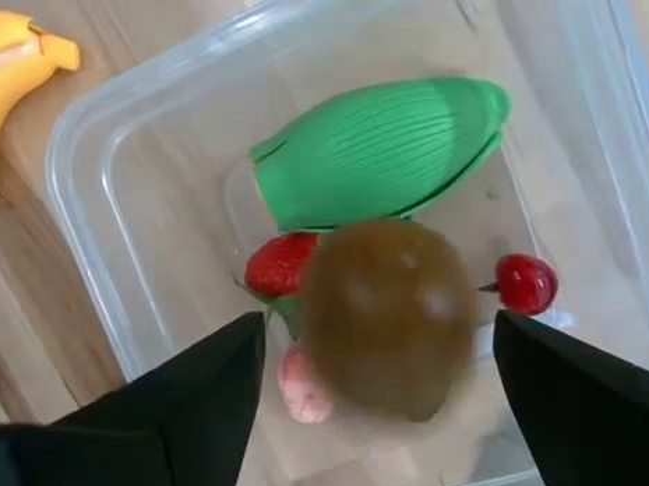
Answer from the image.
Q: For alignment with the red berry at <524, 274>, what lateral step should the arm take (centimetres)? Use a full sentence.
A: The left/right gap between the gripper fingers and the red berry at <524, 274> measures 5.8 cm right.
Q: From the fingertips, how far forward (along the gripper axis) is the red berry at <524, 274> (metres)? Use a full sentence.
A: The remaining forward travel before the fingers are even with the red berry at <524, 274> is 0.061 m.
